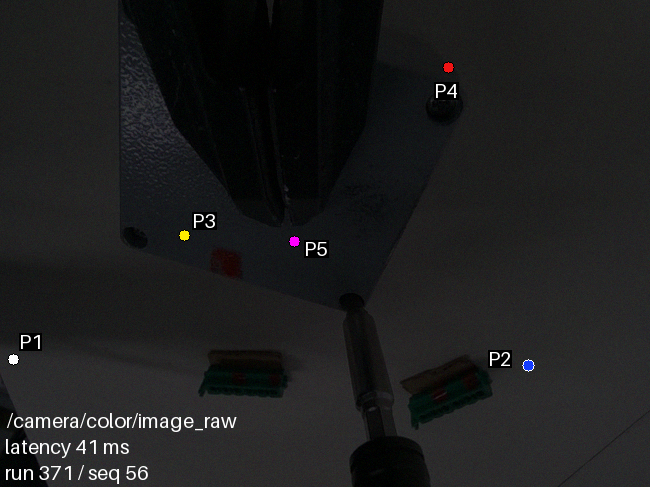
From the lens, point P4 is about 9.3 centimetres away.
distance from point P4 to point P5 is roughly 5.7 centimetres
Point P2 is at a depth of 20.9 centimetres.
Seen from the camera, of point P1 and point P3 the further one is point P1.
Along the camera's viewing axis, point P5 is 10.7 centimetres out.
